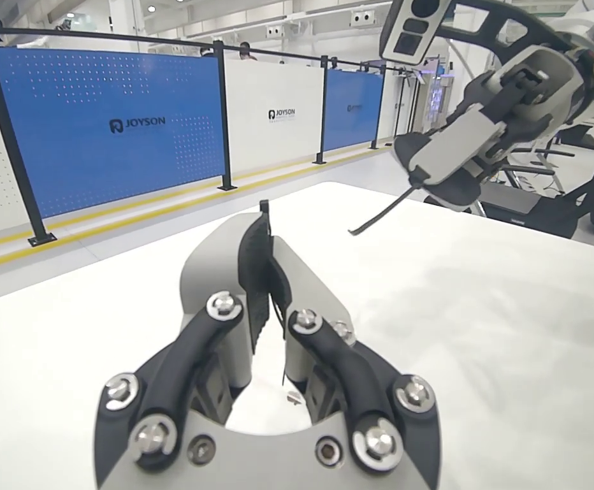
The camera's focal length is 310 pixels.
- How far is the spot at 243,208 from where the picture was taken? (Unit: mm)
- 2306 mm
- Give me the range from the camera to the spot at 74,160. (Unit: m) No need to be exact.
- 1.64 m
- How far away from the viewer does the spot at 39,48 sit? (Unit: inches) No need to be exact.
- 53 in
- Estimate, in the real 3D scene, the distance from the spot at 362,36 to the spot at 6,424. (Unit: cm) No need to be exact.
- 744 cm
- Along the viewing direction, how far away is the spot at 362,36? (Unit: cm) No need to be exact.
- 605 cm
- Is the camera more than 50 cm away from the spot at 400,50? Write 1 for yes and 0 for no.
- 0
